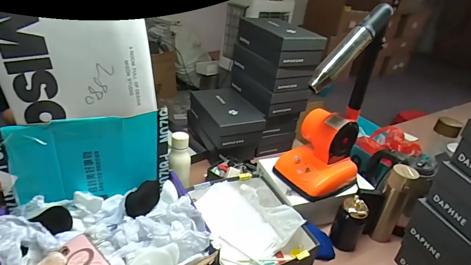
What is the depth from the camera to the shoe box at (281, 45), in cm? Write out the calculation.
Edges: (238, 27), (321, 59)
Actual size across the view ≈ 32.2 cm
Apparent size = sqrt((321 - 238)^2 + (59 - 27)^2) = 89 px
Focal length ≈ 320 px
Distance from the camera = focal length * actual size / apparent size = 320 * 32.2 / 89 = 115.8 cm
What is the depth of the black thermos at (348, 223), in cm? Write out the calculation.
Edges: (359, 197), (337, 249)
Actual size across the view ≈ 15.4 cm
Apparent size = sqrt((359 - 337)^2 + (249 - 197)^2) = 56 px
Distance from the camera = focal length * actual size / apparent size = 320 * 15.4 / 56 = 88.0 cm
